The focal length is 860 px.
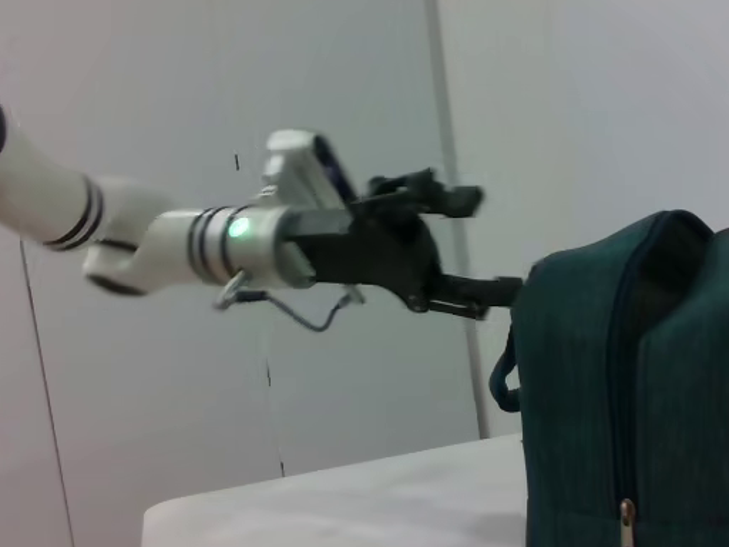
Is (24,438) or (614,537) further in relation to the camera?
(24,438)

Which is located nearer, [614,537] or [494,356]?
[614,537]

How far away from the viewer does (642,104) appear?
0.93 metres

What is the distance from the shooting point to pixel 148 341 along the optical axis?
60.67 inches

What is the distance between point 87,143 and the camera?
150.0 centimetres

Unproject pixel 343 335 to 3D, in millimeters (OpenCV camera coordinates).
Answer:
(-37, 113, 1562)

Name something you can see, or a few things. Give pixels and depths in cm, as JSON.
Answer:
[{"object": "bag", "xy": [684, 416], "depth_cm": 31.9}]

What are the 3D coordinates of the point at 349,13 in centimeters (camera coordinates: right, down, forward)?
(-2.6, -45.5, 152.7)

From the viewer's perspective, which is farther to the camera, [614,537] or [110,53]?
[110,53]

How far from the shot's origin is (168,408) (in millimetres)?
1557

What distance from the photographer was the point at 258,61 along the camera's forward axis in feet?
4.99

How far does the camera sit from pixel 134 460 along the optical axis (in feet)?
5.12

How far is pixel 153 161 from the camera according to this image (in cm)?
151.5

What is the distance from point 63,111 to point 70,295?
312 mm

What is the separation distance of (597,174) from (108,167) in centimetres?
86.1

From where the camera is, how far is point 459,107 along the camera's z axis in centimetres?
146.0

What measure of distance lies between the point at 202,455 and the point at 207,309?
0.872ft

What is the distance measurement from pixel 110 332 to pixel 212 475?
316 mm
